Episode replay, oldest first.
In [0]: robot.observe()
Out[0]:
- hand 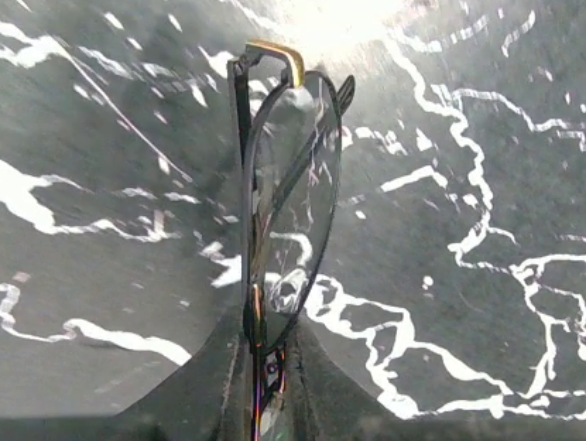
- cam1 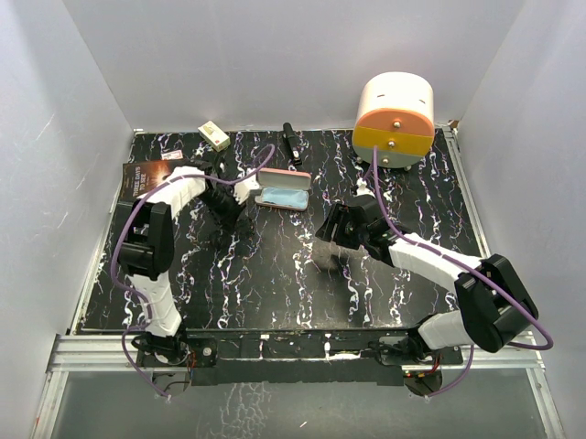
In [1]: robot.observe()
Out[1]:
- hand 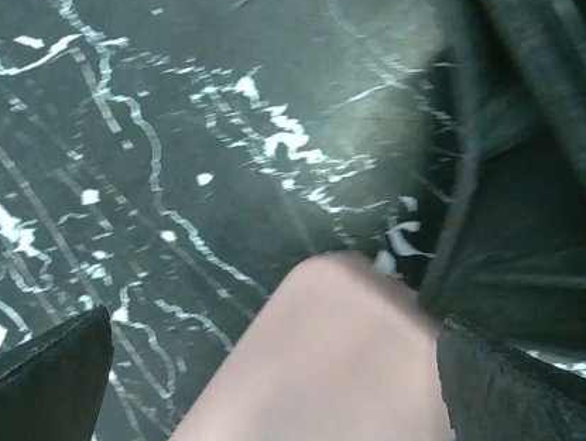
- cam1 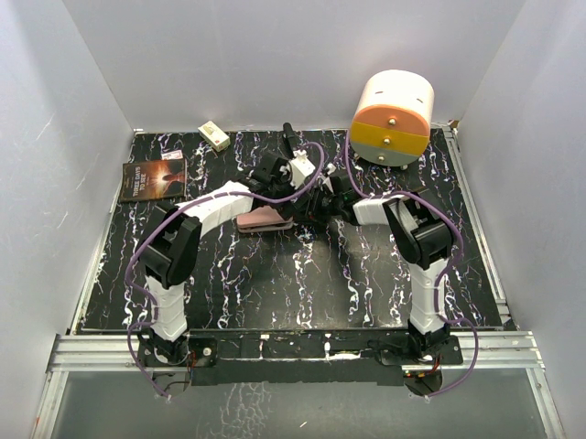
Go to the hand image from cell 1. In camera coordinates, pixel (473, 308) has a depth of 15.4 cm.
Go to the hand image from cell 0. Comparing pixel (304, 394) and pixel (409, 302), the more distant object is pixel (409, 302).
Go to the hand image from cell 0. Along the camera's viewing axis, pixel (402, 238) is 18.7 cm out.
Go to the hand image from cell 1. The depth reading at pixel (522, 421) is 9.5 cm.
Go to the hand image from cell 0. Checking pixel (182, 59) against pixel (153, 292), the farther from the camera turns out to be pixel (153, 292).
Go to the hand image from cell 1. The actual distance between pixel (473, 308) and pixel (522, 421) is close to 6.1 cm.
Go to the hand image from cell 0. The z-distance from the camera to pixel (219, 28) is 14.6 cm.
